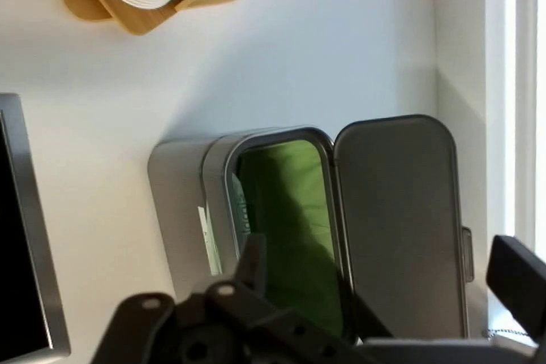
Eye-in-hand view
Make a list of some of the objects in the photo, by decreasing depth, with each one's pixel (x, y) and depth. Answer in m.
- green cloth: [283, 184], 0.459 m
- gray metal tin box: [402, 247], 0.369 m

